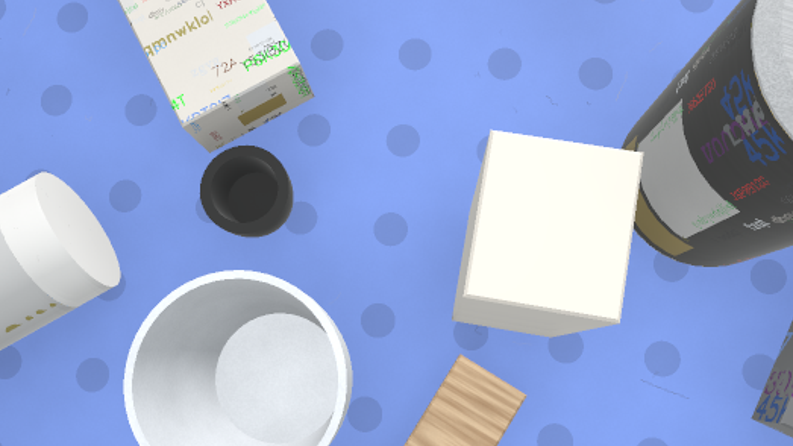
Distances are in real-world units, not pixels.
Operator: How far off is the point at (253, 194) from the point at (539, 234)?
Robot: Around 0.138 m.
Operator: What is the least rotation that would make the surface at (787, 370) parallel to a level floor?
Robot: Around 90 degrees.
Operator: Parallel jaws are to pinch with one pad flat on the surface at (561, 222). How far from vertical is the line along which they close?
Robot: Around 0 degrees.
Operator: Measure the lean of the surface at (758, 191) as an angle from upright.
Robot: Around 0 degrees.
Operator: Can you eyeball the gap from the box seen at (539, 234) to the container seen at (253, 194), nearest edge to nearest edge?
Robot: Around 0.065 m.
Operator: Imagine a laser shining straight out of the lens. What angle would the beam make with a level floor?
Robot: Around 78 degrees.
